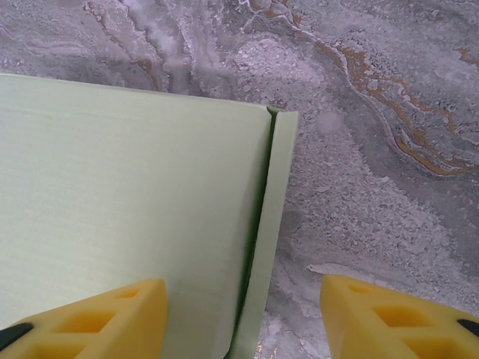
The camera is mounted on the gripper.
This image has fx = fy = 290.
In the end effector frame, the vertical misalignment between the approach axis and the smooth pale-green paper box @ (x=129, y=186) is 2.2 cm up.
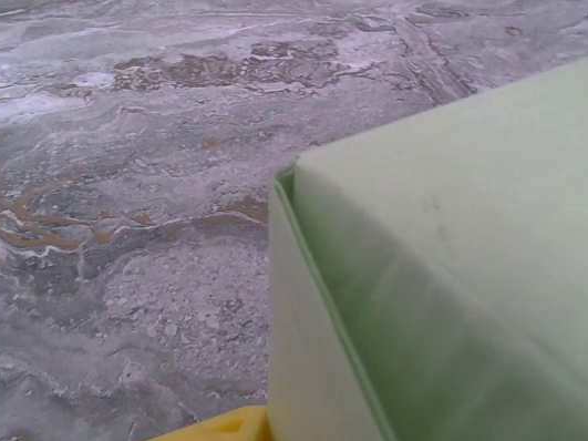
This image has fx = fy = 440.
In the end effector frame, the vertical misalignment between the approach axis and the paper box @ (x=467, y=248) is 4.7 cm up.
